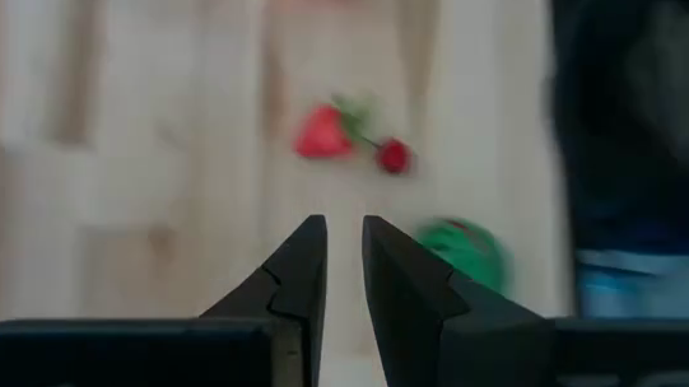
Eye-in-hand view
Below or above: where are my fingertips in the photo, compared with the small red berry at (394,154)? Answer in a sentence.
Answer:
The fingertips appear below the small red berry at (394,154) in the photo.
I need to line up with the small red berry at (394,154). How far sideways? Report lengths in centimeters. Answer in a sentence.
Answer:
With respect to the gripper tips, the lateral displacement of the small red berry at (394,154) is 4 cm to the right.
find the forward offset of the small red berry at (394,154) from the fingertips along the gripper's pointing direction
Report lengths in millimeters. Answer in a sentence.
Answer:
The remaining forward travel before the fingers are even with the small red berry at (394,154) is 142 mm.
